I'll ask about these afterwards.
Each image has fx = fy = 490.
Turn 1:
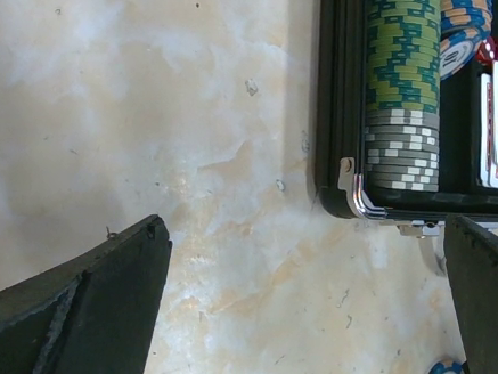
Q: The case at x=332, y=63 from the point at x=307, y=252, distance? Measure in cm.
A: Approximately 9.1cm.
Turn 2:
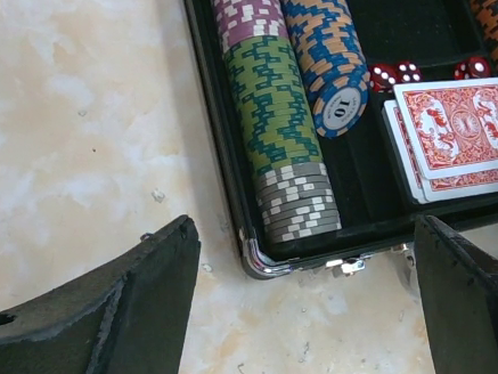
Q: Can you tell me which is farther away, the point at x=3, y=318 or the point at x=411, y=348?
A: The point at x=411, y=348 lies farther out.
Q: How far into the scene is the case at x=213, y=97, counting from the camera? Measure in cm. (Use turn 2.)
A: Looks like 26.6cm.
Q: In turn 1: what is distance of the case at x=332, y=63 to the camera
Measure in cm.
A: It's roughly 22.8cm from the lens.
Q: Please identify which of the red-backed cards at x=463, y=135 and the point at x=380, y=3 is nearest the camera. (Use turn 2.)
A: Closer: the red-backed cards at x=463, y=135
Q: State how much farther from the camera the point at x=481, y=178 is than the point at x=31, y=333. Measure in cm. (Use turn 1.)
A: I'd say 18.7cm.
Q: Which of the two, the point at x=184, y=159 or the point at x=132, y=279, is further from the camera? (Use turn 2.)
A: The point at x=184, y=159 is further.
